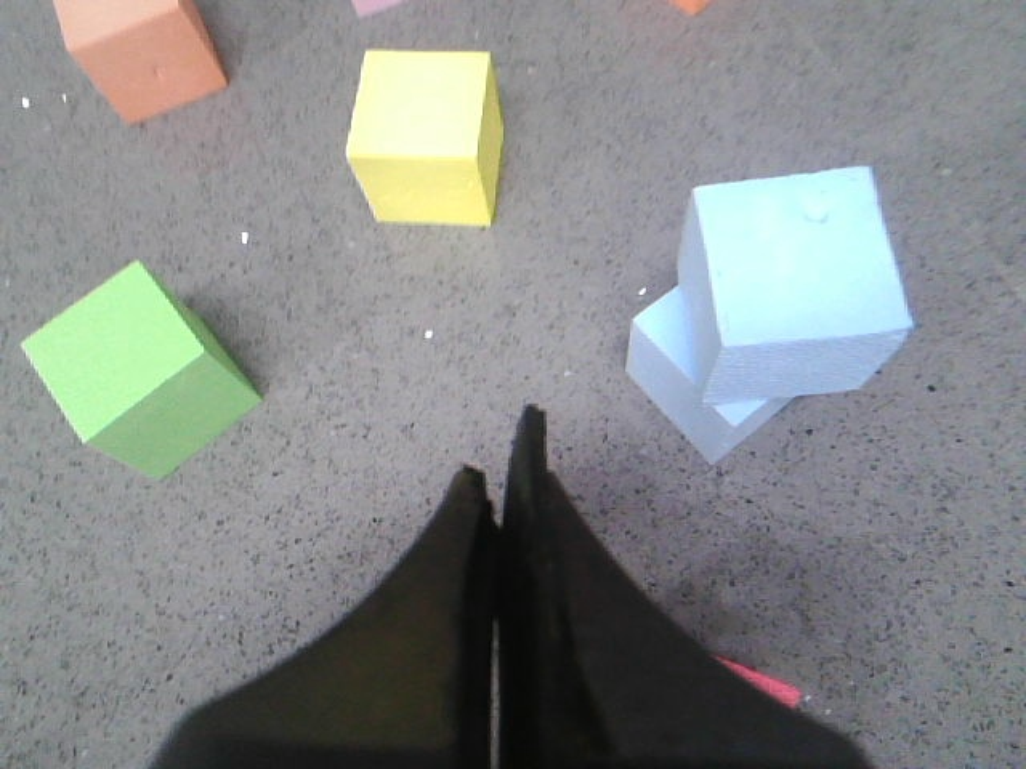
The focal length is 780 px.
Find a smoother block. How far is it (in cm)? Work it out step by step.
Pixel: (425, 132)
Opposite edges: (421, 221), (428, 52)
Size in the image = √((428 − 421)² + (221 − 52)²) = 169 px
Real size ≈ 8.2 cm
Depth = focal length × real size ÷ size in the image = 780 × 8.2 ÷ 169 = 37.8 cm
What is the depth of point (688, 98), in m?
0.432
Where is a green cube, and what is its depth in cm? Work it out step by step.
Pixel: (140, 377)
Opposite edges: (80, 301), (196, 450)
Size in the image = √((196 − 80)² + (450 − 301)²) = 189 px
Real size ≈ 8.3 cm
Depth = focal length × real size ÷ size in the image = 780 × 8.3 ÷ 189 = 34.3 cm
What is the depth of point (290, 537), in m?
0.358
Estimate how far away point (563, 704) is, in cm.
7.0
